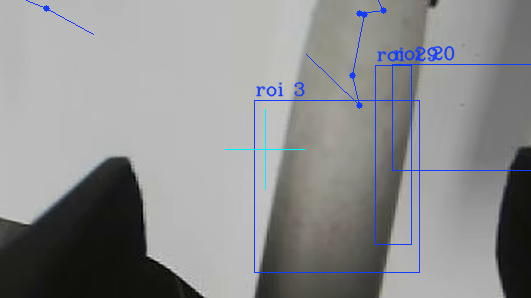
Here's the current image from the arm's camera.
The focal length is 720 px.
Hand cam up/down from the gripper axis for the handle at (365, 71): Up
